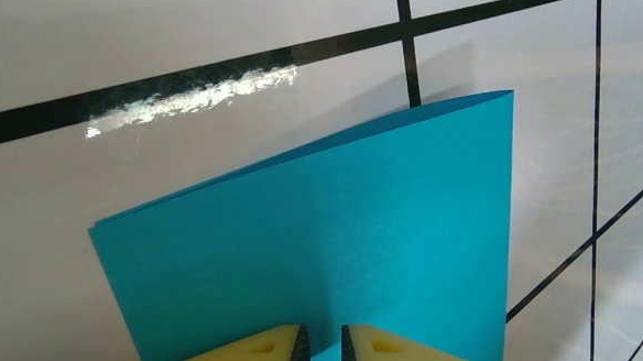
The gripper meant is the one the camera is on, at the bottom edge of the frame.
Measured from the camera, the thin teal-blue paper sheet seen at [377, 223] is 95 mm away.
Aligning the claw with the thin teal-blue paper sheet in the gripper frame takes 11 mm to the right and 23 mm up.
